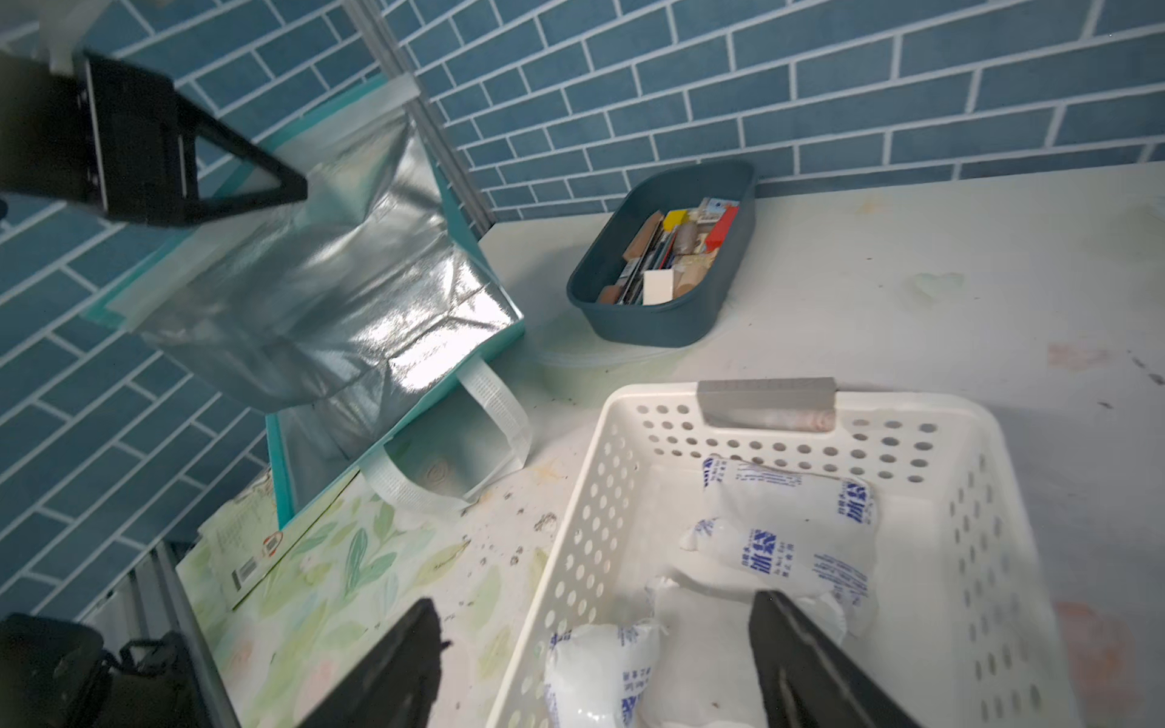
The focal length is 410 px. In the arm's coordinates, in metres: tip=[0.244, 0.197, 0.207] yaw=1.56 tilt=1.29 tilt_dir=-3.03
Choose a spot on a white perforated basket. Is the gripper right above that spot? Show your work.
White perforated basket: pixel (586, 504)
Spot straight below the gripper: below the picture
Offset right in the picture ≈ -0.056 m
Offset up in the picture ≈ 0.106 m
Picture right, in the arm's axes = (cos(yaw), sin(yaw)) = (cos(1.56), sin(1.56)) = (0.011, 1.000)
Picture up, in the arm's axes = (-sin(yaw), cos(yaw)) = (-1.000, 0.011)
Move = offset right * picture right + offset up * picture up = -0.056 * (0.011, 1.000) + 0.106 * (-1.000, 0.011) = (-0.107, -0.055) m
Target = tip + move = (0.244, 0.197) + (-0.107, -0.055) = (0.137, 0.142) m
Distance to move = sqrt((-0.107)^2 + (-0.055)^2) = 0.120 m
Lined up (within 0.02 m)? 0.120 >= 0.02, so no
